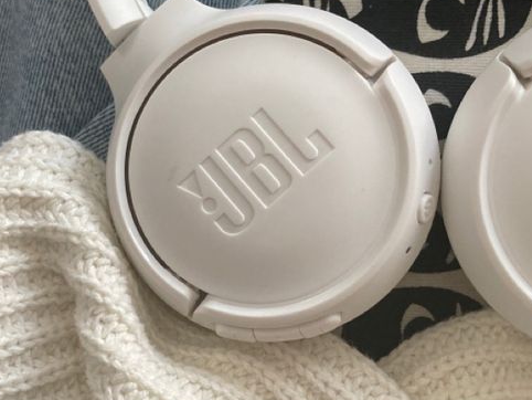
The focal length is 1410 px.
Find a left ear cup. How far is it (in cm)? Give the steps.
Position in the image: (270, 167)
Edges: (168, 4), (360, 313)
Apparent size = √((360 - 168)² + (313 - 4)²) = 364 px
Physical size ≈ 7.7 cm
Depth = focal length · physical size / apparent size = 1410 · 7.7 / 364 = 29.8 cm
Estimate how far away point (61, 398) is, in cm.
33.1
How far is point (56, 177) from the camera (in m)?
0.326
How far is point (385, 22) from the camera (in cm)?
34.2
